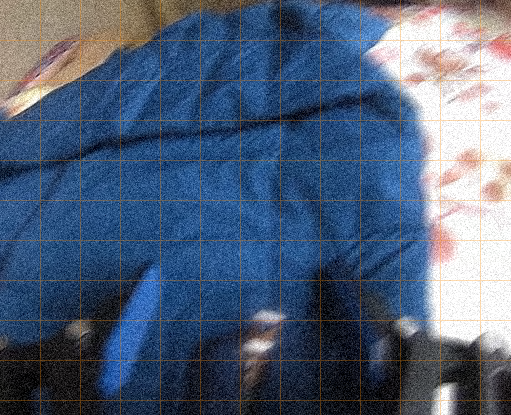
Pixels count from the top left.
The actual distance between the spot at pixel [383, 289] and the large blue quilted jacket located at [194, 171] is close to 4.2 inches.
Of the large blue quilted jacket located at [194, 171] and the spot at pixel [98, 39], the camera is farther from the spot at pixel [98, 39].
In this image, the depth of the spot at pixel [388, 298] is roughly 4.0 inches.
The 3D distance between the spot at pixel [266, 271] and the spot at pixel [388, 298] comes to 1.9 inches.
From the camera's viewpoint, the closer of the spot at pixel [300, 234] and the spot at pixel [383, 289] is the spot at pixel [383, 289].
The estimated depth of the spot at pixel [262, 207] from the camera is 5.4 inches.
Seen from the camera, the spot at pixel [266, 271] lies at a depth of 4.7 inches.
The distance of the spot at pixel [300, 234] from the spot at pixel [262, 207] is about 0.9 inches.
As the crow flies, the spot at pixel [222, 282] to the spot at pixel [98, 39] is 46.3 inches.
